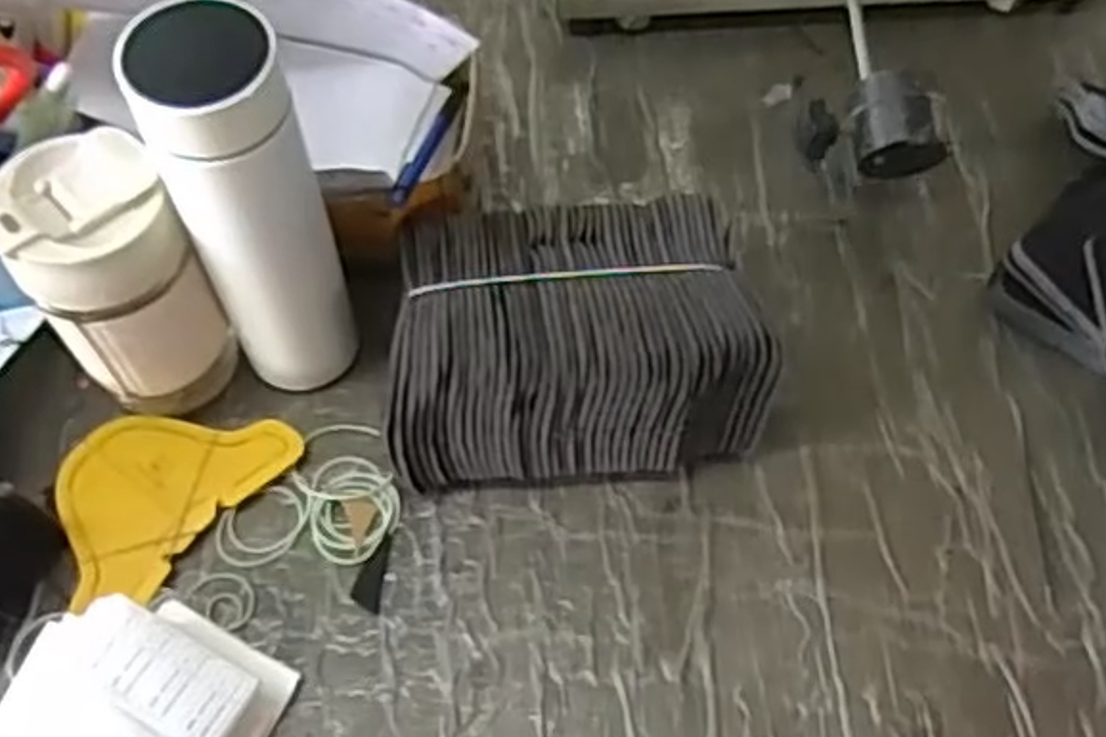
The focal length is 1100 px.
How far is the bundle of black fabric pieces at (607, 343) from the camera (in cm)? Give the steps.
Edge pixels: (389, 345), (778, 345)
Physical size ≈ 20.8 cm
Size in the image = 778 - 389 = 389 px
Distance from the camera = focal length * physical size / size in the image = 1100 * 20.8 / 389 = 58.8 cm
